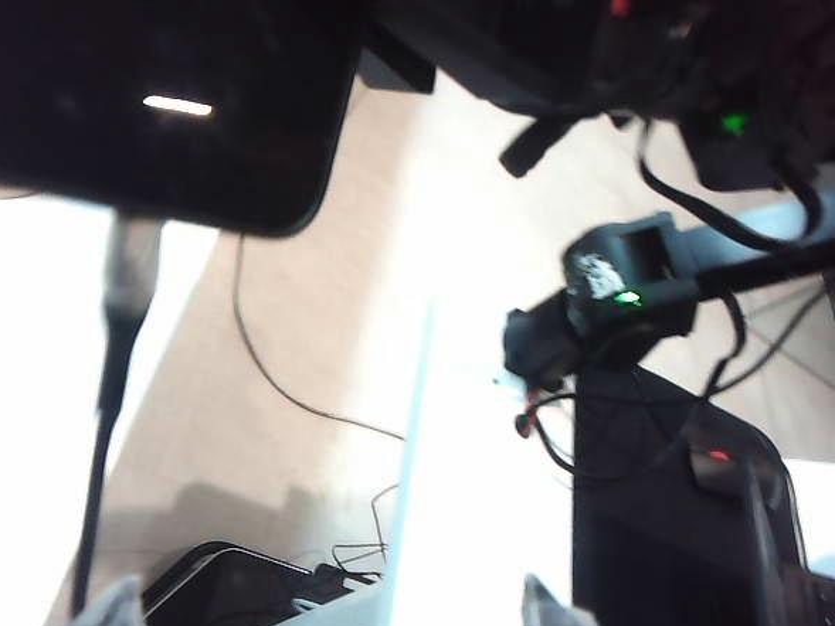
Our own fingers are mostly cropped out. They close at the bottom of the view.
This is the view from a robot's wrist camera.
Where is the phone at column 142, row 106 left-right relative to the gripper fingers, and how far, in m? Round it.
Left: 0.04 m
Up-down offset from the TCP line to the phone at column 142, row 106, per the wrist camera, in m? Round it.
Up: 0.06 m
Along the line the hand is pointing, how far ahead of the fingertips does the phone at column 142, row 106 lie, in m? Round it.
0.06 m
